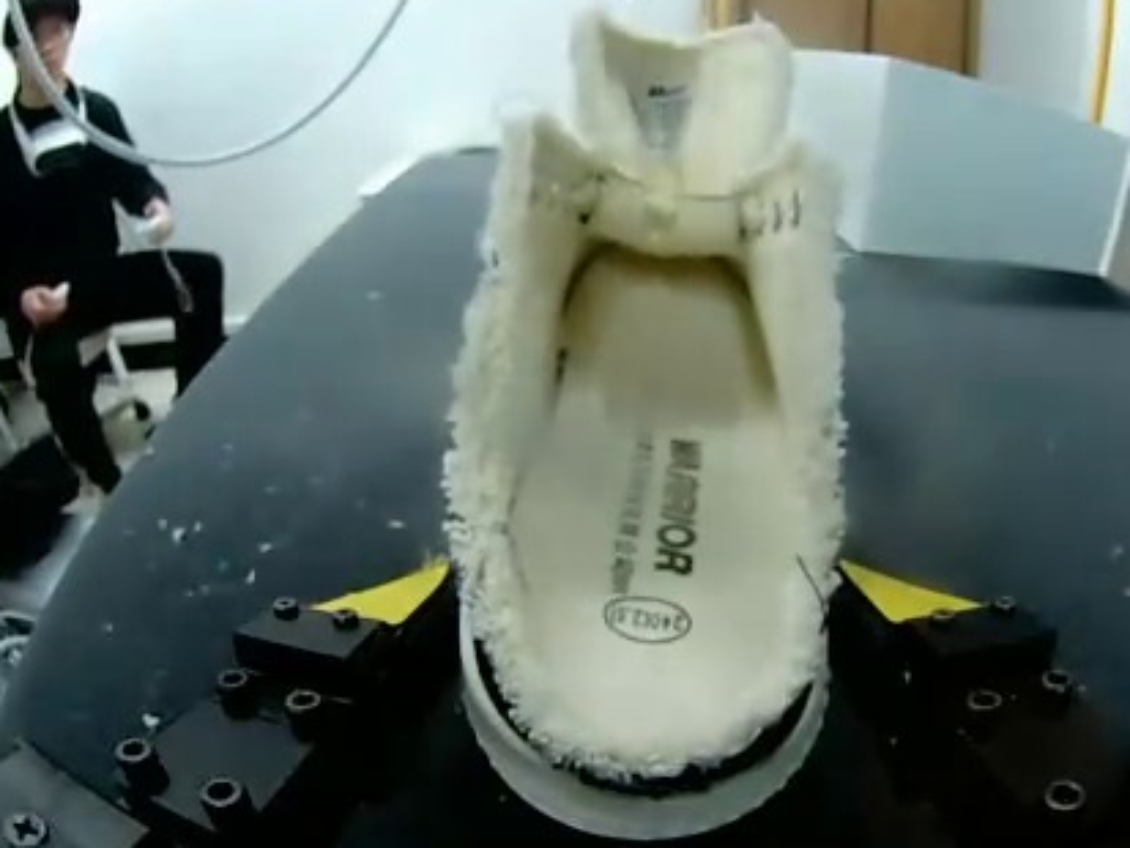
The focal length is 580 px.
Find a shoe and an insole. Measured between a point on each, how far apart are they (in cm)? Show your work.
Shoe: at (644, 460), depth ≈ 14.4 cm
Insole: at (658, 515), depth ≈ 13.1 cm
Gap across the image ≈ 1.1 cm
Depth gap = 14.4 - 13.1 = 1.3 cm
Distance = sqrt(gap across the image^2 + depth gap^2) = sqrt(1.1^2 + 1.3^2) = 1.7 cm
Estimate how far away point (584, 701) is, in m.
0.086
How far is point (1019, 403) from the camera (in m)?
0.226
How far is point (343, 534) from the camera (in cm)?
14.5
